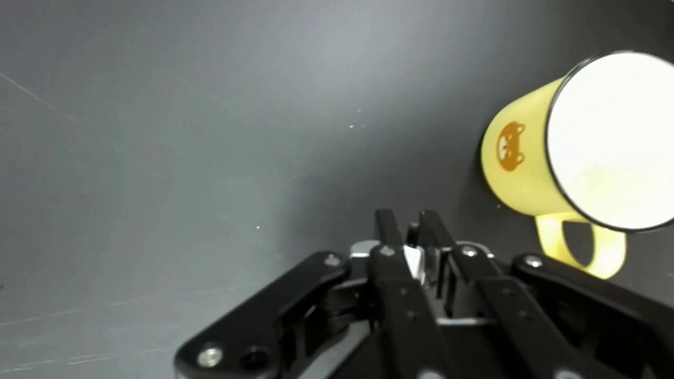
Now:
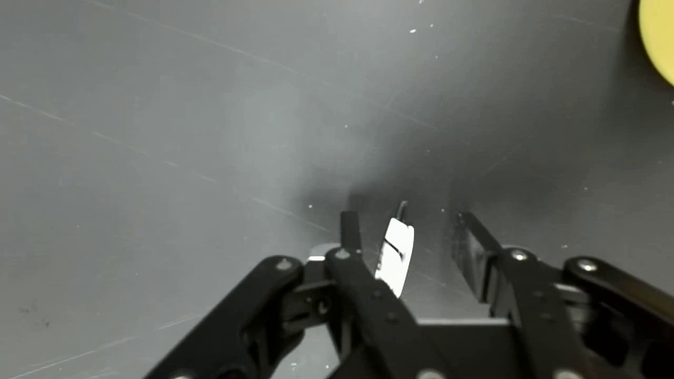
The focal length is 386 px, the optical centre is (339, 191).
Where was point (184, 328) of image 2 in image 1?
[129, 308]
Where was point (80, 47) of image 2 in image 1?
[115, 77]
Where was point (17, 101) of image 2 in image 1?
[47, 102]
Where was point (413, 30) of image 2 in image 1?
[352, 125]
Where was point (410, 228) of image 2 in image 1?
hidden
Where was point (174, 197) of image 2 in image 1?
[154, 200]
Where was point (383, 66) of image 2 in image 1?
[328, 143]
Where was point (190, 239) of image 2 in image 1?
[157, 235]
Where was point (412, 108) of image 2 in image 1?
[342, 174]
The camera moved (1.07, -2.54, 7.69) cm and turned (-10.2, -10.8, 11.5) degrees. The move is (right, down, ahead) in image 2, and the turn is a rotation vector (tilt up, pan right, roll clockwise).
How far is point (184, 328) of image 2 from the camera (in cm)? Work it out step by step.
In image 1: (129, 308)
Lens distortion: small
With the camera's turn undone = (129, 308) rotated by (10.2, 10.8, -11.5) degrees = (239, 259)
Parallax in y = 259 - 328 = -69 px
Pixels from centre = 259 - 191 = 68 px
Depth = (focal length × move down - pixels from centre × move ahead) / parallax = (386 × (-2.54) - 68 × 7.69) / (-69) = (-980.44 - 522.92) / (-69) = -1503.36 / (-69) = 21.8 cm
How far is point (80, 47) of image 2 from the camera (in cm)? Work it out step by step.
In image 1: (115, 77)
Lens distortion: small
With the camera's turn undone = (115, 77) rotated by (10.2, 10.8, -11.5) degrees = (170, 52)
Parallax in x = 170 - 80 = 90 px
Pixels from centre = 170 - 339 = -169 px
Depth = (focal length × move right - pixels from centre × move ahead) / parallax = (386 × 1.07 - (-169) × 7.69) / 90 = (413.02 - (-1299.61)) / 90 = 1712.63 / 90 = 19.0 cm
